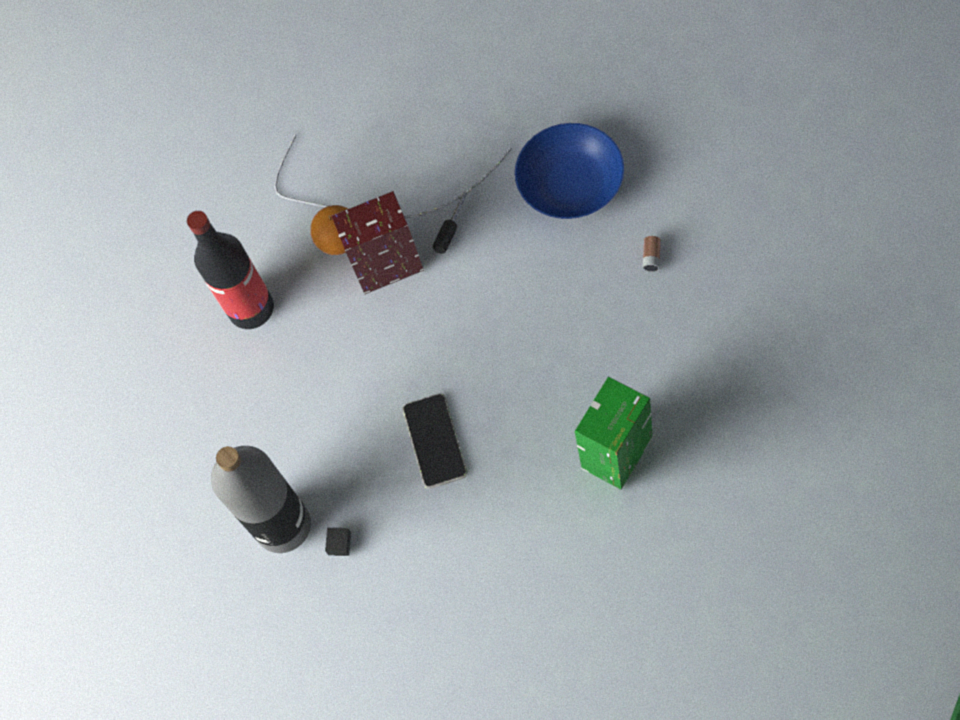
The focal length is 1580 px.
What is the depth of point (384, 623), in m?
2.29
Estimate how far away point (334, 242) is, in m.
2.47
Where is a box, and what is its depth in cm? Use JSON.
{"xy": [614, 432], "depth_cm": 218.4}
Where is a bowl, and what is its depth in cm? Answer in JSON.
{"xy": [569, 170], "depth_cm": 253.3}
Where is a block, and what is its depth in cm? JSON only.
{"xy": [338, 541], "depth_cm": 231.9}
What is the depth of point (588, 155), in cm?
253.5
